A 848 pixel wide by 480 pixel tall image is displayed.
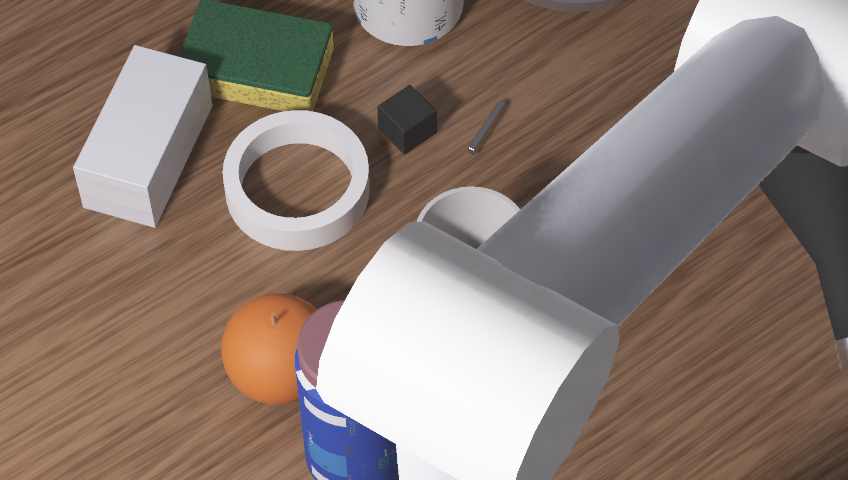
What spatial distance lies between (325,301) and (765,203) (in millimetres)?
303

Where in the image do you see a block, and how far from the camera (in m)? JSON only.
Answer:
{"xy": [143, 136], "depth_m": 1.415}

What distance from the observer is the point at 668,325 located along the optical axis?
1.39m

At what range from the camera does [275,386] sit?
4.336 ft

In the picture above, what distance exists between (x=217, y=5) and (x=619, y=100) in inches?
11.30

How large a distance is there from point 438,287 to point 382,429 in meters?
0.06

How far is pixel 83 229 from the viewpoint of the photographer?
1.44 meters

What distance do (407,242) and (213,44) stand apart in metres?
0.67

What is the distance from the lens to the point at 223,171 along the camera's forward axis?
1430 millimetres

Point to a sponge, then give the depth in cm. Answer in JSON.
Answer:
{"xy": [260, 55], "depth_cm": 147.5}

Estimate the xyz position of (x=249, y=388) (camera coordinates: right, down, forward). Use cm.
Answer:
(-10.8, 9.2, 132.8)

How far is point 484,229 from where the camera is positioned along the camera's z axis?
1.37 meters

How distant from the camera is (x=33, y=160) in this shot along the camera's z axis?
57.66 inches

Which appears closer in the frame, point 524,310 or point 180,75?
point 524,310

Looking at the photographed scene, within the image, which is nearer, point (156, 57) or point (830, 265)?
point (830, 265)

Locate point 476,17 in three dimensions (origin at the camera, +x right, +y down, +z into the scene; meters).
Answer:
(0.037, -0.158, 1.528)

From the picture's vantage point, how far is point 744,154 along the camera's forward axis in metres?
0.94

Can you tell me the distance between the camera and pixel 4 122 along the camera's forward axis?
1.48 m

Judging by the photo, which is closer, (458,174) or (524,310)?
(524,310)
